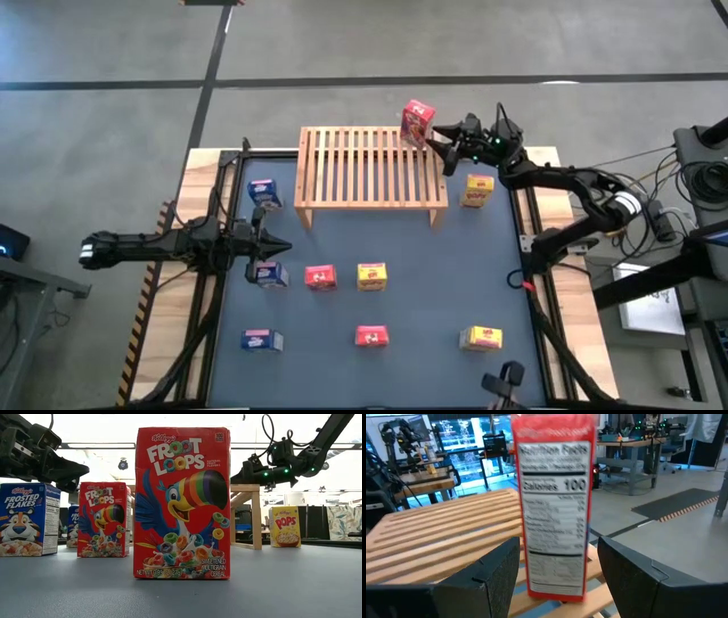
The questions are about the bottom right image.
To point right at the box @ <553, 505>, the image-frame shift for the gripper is up.
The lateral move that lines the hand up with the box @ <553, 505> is 0.6 centimeters left.
